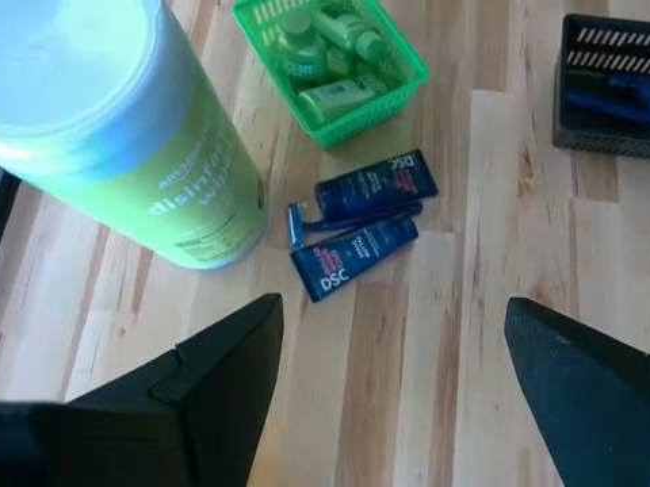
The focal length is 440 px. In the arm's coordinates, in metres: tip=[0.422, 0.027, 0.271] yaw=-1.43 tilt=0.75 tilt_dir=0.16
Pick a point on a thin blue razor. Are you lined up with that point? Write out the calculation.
Thin blue razor: at (295, 223)
Spot straight below the gripper: (376, 399)
Error right in the image: about -0.066 m
Error up in the image: about 0.139 m
Image right, in the arm's axes = (cos(yaw), sin(yaw)) = (cos(-1.43), sin(-1.43)) = (0.140, -0.990)
Image up, in the arm's axes = (-sin(yaw), cos(yaw)) = (0.990, 0.140)
Move = error right * image right + error up * image up = -0.066 * (0.140, -0.990) + 0.139 * (0.990, 0.140) = (0.128, 0.085) m
Goal = tip + move = (0.422, 0.027) + (0.128, 0.085) = (0.550, 0.112) m
Distance to move = sqrt(0.128^2 + 0.085^2) = 0.154 m
Lined up (within 0.02 m)? 0.154 >= 0.02, so no
